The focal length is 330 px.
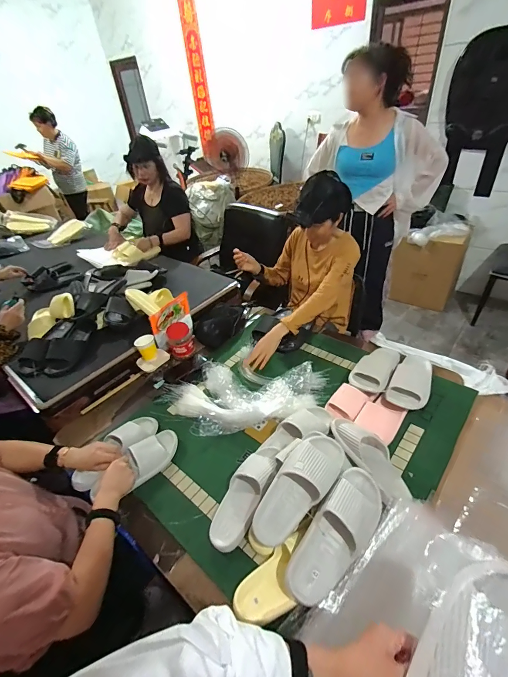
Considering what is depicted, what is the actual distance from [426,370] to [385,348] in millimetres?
159

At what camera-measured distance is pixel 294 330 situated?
115.8 centimetres

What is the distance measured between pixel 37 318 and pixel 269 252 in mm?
1183

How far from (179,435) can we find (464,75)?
7.351 feet

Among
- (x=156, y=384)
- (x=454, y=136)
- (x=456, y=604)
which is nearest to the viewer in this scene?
(x=456, y=604)

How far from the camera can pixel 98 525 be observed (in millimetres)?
712

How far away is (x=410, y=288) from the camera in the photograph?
2.187 metres

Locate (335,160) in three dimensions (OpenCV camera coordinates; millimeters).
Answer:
(385, -838, 1535)

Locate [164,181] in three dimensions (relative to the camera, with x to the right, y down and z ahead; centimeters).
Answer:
(-49.0, -85.5, 177.5)

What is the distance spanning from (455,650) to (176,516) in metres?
0.600

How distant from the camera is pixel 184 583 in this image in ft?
2.308

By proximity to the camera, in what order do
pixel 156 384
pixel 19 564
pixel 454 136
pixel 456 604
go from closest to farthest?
pixel 456 604 < pixel 19 564 < pixel 156 384 < pixel 454 136

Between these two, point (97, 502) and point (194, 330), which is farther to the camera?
point (194, 330)

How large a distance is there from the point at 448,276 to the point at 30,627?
93.74 inches

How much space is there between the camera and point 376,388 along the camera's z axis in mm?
968

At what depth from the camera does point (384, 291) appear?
1862 millimetres

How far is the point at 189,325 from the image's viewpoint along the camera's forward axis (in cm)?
127.7

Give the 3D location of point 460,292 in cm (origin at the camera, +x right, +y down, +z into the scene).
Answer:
(139.3, -31.0, 219.6)

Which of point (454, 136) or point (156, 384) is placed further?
point (454, 136)

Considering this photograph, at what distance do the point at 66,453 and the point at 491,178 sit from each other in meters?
2.432

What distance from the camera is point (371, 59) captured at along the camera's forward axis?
1235mm

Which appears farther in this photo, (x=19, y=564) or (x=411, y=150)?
(x=411, y=150)

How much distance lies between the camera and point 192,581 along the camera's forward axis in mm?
707
